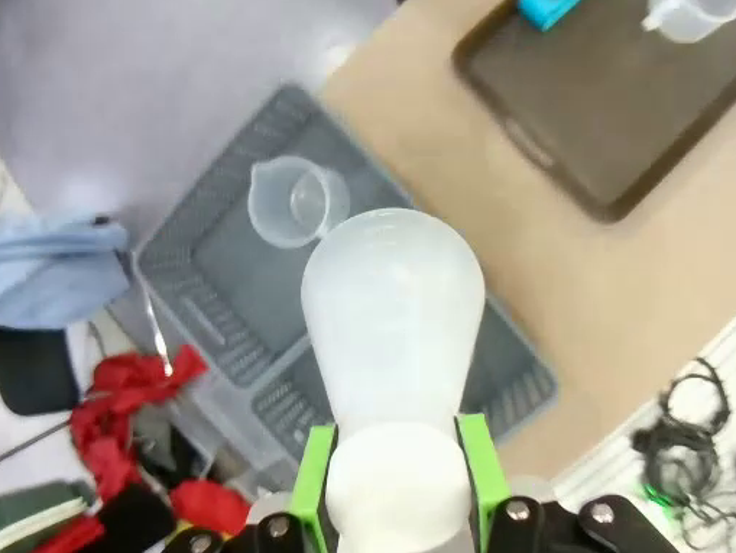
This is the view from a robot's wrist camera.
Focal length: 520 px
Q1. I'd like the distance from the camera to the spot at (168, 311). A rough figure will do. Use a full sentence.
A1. The z-distance from the camera to the spot at (168, 311) is 61 centimeters.

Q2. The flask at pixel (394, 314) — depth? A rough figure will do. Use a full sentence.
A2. The distance between the lens and the flask at pixel (394, 314) is 17 centimeters.

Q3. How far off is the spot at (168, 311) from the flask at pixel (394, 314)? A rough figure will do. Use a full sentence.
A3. As the crow flies, the flask at pixel (394, 314) to the spot at (168, 311) is 51 centimeters.

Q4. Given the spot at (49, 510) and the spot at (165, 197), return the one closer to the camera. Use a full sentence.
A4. Out of the spot at (49, 510) and the spot at (165, 197), closest to the camera is the spot at (49, 510).

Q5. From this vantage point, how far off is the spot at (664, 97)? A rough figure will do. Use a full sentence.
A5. The spot at (664, 97) is at a depth of 56 centimeters.

